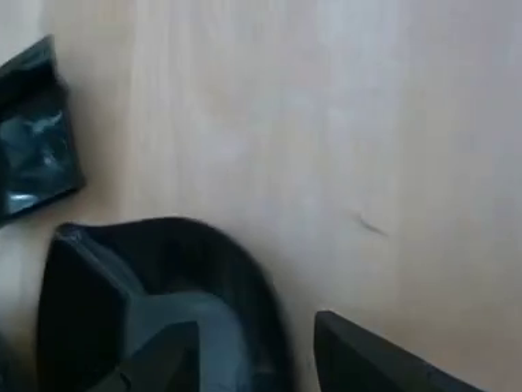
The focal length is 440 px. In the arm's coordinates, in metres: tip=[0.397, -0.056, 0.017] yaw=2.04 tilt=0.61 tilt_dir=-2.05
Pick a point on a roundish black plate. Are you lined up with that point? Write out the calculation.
Roundish black plate: at (222, 295)
Spot straight below the gripper: (274, 324)
Offset right in the image ≈ -0.015 m
Offset up in the image ≈ 0.009 m
Image right, in the arm's axes = (cos(yaw), sin(yaw)) = (cos(2.04), sin(2.04)) = (-0.452, 0.892)
Image up, in the arm's axes = (-sin(yaw), cos(yaw)) = (-0.892, -0.452)
Move = offset right × image right + offset up × image up = -0.015 × (-0.452, 0.892) + 0.009 × (-0.892, -0.452) = (-0.001, -0.017) m
Target = tip + move = (0.397, -0.056) + (-0.001, -0.017) = (0.396, -0.073) m
Length of the move = √((-0.001)² + (-0.017)²) = 0.017 m
Lined up (within 0.02 m)? 0.017 < 0.02, so yes
